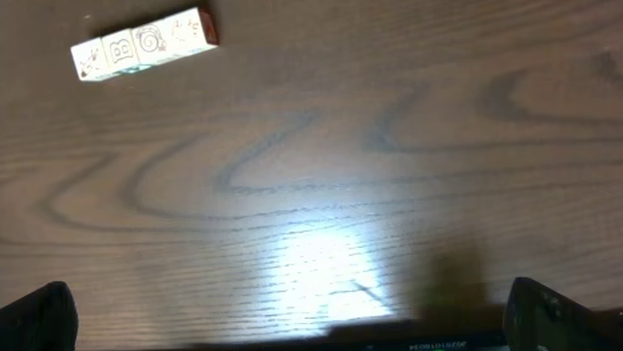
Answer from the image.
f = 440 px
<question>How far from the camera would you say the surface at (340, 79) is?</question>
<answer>13.8 inches</answer>
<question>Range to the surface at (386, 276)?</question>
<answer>14.9 inches</answer>
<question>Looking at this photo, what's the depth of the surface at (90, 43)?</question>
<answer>13.6 inches</answer>
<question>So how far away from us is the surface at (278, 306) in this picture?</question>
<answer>15.8 inches</answer>
